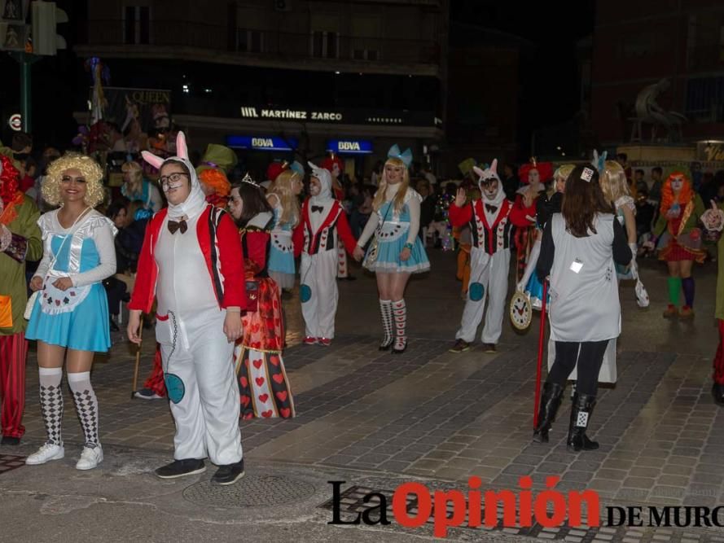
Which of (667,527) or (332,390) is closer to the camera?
(667,527)

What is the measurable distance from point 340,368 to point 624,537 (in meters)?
5.00

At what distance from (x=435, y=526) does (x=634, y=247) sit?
4.98 m

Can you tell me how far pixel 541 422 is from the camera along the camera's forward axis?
714 cm

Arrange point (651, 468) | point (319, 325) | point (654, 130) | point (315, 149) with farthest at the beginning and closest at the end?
point (315, 149), point (654, 130), point (319, 325), point (651, 468)

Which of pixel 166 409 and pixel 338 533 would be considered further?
pixel 166 409

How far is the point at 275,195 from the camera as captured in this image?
34.0ft

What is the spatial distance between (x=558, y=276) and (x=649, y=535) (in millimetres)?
2091

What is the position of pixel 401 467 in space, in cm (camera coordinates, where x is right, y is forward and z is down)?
(27, 651, 131)

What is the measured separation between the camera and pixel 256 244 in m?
7.52

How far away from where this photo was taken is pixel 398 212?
10.5 meters

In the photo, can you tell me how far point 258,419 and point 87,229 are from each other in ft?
7.56

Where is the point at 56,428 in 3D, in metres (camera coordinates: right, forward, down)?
(-2.05, 6.50, 1.05)

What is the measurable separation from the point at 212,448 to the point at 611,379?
2955 millimetres

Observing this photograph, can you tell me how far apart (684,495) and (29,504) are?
3928mm

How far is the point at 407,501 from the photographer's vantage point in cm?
580

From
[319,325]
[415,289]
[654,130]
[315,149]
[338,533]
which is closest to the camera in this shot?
[338,533]

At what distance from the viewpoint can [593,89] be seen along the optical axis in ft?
154

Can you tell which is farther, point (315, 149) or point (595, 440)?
point (315, 149)

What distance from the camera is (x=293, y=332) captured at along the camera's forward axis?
1201 cm

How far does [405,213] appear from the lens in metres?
10.5

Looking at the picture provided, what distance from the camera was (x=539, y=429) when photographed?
7.16 m

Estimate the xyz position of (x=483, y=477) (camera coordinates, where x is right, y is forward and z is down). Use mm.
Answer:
(788, 6323, 1338)
